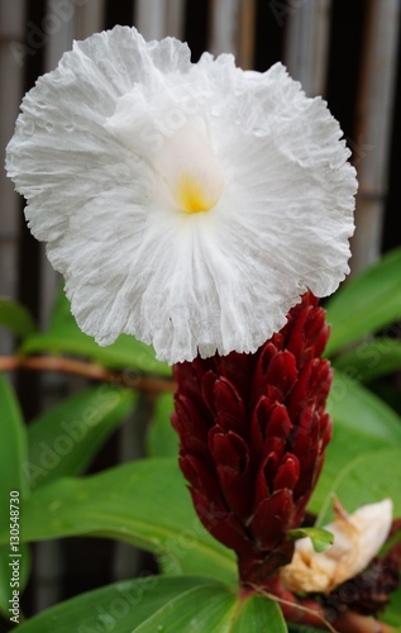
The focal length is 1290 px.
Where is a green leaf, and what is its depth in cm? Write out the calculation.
Location: (132, 517)
Endpoints: (36, 491), (233, 555)
Span in the image = √((233 - 36)² + (555 - 491)²) = 207 px
True span ≈ 7.0 cm
Distance from the camera = focal length · true span / span in the image = 1290 · 7.0 / 207 = 43.6 cm
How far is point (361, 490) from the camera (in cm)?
41.1
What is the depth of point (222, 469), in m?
0.333
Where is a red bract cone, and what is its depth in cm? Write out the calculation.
Location: (256, 439)
Endpoints: (243, 584), (306, 293)
Span in the image = √((306 - 243)² + (584 - 293)²) = 298 px
True span ≈ 7.7 cm
Distance from the camera = focal length · true span / span in the image = 1290 · 7.7 / 298 = 33.3 cm
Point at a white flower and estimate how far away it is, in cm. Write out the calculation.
Location: (181, 194)
Endpoints: (24, 98), (335, 288)
Span in the image = √((335 - 24)² + (288 - 98)²) = 364 px
True span ≈ 8.7 cm
Distance from the camera = focal length · true span / span in the image = 1290 · 8.7 / 364 = 30.8 cm
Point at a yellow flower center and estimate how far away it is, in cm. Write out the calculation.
Location: (194, 194)
Endpoints: (177, 182), (211, 206)
Span in the image = √((211 - 177)² + (206 - 182)²) = 42 px
True span ≈ 1.0 cm
Distance from the camera = focal length · true span / span in the image = 1290 · 1.0 / 42 = 30.7 cm
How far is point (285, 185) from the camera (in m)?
0.300
